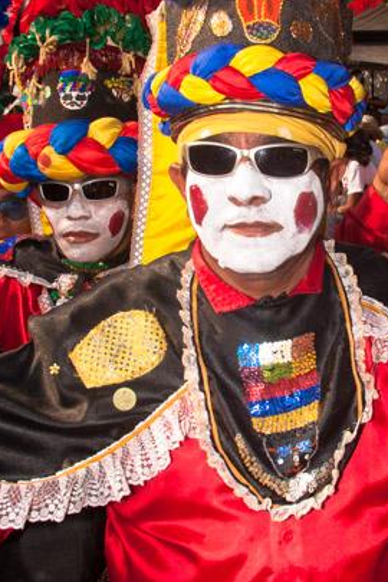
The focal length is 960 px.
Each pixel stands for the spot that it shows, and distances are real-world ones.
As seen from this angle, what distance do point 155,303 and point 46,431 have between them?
0.32 meters

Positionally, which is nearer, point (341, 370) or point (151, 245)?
point (341, 370)

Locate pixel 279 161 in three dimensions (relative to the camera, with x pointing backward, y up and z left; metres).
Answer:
(-1.80, 0.25, -0.16)

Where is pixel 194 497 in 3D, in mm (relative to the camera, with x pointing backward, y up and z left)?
(-1819, -384, -3)

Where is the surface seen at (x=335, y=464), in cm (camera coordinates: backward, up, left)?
(-181, -33, -27)

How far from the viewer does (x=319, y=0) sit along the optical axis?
1873 millimetres

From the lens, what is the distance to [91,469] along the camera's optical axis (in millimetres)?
1837

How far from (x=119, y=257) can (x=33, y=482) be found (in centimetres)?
136

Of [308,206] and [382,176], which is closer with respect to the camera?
[308,206]

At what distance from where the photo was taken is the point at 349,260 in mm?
1989

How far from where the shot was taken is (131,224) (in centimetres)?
313

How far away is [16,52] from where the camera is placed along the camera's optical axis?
3237mm

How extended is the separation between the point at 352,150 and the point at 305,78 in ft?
23.1

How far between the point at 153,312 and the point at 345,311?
38 centimetres

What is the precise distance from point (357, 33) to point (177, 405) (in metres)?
18.0

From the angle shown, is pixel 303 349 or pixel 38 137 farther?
pixel 38 137

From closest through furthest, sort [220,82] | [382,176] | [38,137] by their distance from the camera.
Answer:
[220,82] < [382,176] < [38,137]

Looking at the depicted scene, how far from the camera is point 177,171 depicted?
6.34 feet

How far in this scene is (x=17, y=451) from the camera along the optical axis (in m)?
1.86

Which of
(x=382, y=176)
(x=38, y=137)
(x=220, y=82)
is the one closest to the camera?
(x=220, y=82)

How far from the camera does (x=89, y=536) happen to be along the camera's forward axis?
2083 millimetres

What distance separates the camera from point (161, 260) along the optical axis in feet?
6.61

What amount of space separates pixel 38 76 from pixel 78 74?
6.1 inches
